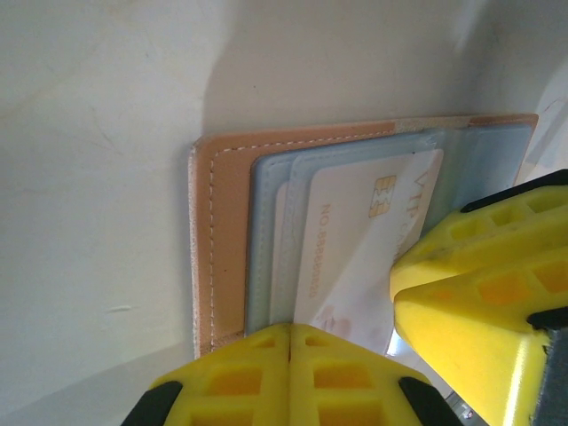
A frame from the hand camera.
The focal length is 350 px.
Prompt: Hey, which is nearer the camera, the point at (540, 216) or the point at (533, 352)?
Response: The point at (533, 352).

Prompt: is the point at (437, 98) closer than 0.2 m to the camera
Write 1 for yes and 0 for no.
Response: 1

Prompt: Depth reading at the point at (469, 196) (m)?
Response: 0.132 m.

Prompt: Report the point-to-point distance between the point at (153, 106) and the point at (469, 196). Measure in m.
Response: 0.119 m.

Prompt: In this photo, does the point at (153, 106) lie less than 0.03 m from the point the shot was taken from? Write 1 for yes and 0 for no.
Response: 0

